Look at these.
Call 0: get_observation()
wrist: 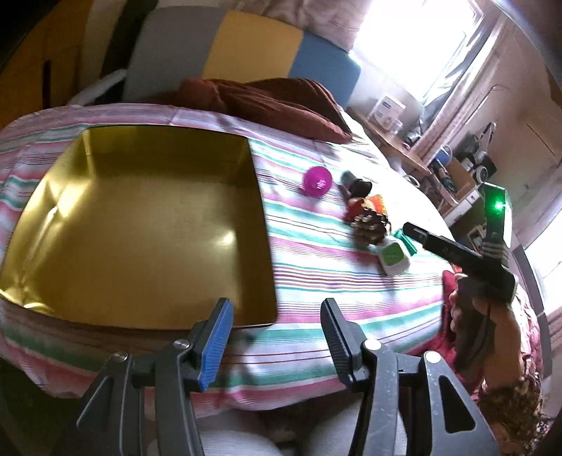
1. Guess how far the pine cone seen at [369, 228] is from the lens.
32.1 centimetres.
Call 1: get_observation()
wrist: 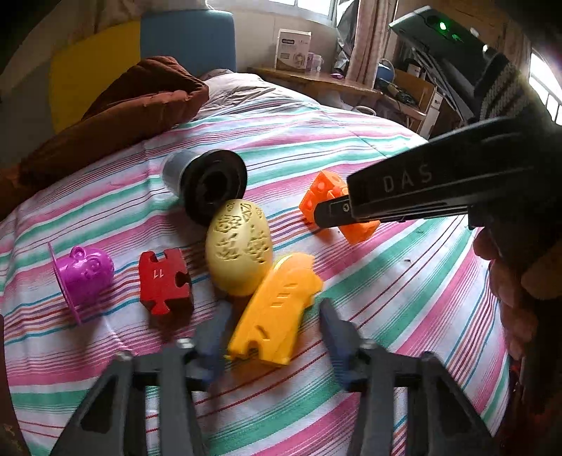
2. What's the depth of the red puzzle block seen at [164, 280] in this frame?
11.3 centimetres.
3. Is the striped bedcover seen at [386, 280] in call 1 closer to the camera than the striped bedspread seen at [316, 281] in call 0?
Yep.
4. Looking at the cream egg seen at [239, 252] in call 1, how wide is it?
4.0 centimetres.
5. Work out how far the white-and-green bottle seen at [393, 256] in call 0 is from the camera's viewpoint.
31.3 centimetres.
